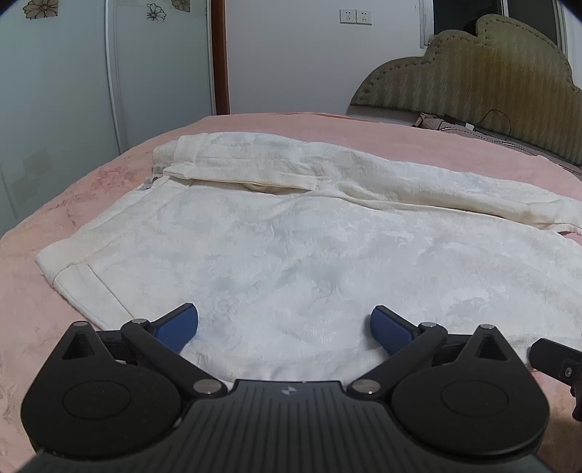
Q: Measure how much further back the pink bedspread at (73, 189) is relative to the point at (443, 203).
A: In this image, the pink bedspread at (73, 189) is behind the point at (443, 203) by roughly 6.7 cm.
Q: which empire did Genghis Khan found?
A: The Mongol Empire.
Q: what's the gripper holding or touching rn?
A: Nothing that I can see.
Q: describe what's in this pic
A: A white sheet or blanket with a folded-back edge lies on a pink-covered bed with a curved olive headboard behind it, and black gripper parts are in the foreground.
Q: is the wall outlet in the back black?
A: No, it's white.
